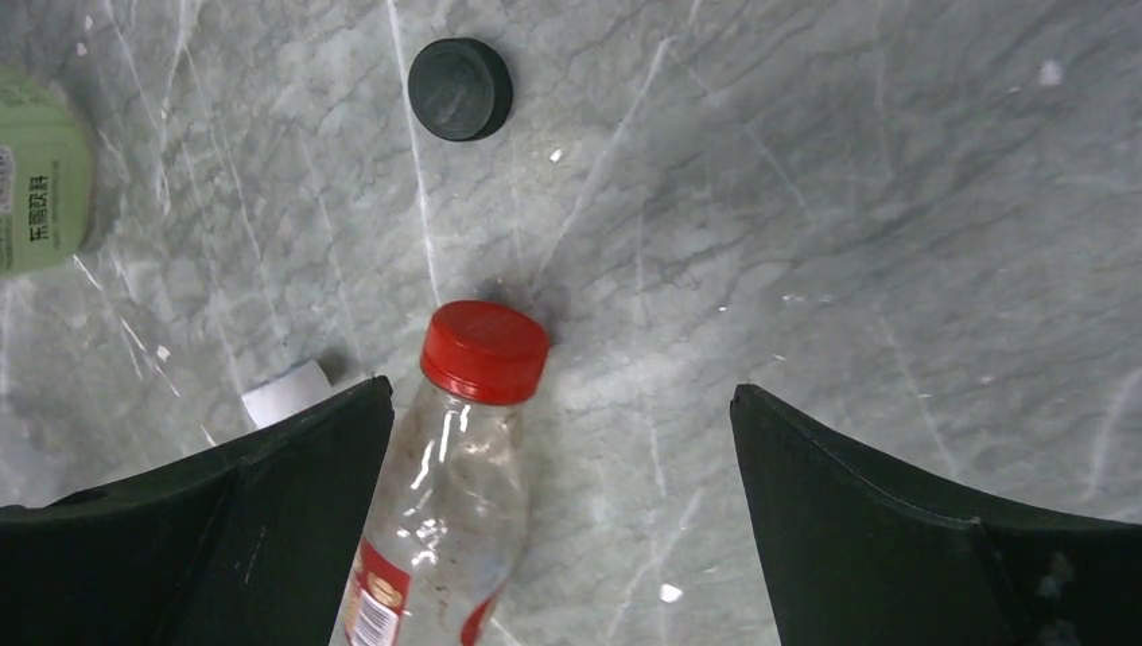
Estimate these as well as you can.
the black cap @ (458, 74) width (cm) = 3.1
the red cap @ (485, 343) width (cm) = 3.7
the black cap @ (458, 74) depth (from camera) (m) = 0.171
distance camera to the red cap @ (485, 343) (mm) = 179
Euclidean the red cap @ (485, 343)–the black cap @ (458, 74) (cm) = 8.0
